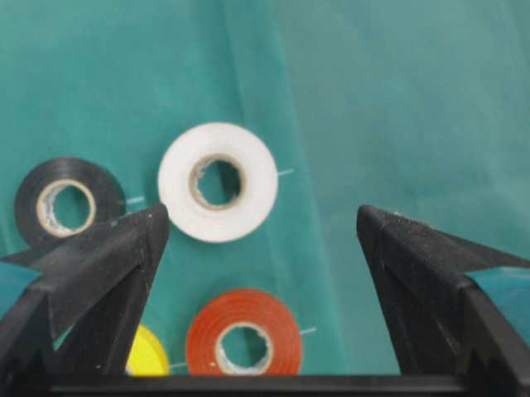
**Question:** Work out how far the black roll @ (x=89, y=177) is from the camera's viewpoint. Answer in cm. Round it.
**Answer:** 35 centimetres.

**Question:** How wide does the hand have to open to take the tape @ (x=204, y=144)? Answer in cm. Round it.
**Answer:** 8 centimetres.

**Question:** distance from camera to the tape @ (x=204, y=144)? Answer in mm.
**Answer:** 346 millimetres.

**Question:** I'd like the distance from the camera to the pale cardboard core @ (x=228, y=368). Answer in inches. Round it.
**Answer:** 14 inches.

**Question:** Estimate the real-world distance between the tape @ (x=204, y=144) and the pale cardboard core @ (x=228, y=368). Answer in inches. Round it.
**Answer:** 6 inches.

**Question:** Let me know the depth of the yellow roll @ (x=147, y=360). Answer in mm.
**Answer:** 344 millimetres.

